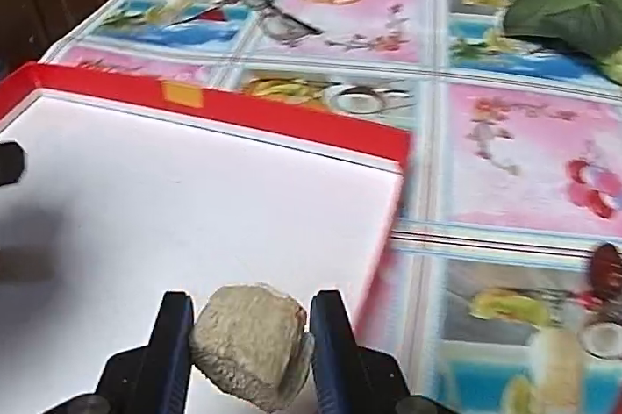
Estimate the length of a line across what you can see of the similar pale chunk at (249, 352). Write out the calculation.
True span ~ 2.4 cm
Endpoints: (230, 395), (279, 290)
Span in the image = sqrt((279 - 230)**2 + (395 - 290)**2) = 116 px
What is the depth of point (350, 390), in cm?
8.0
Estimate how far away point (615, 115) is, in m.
0.284
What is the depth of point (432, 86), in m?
0.323
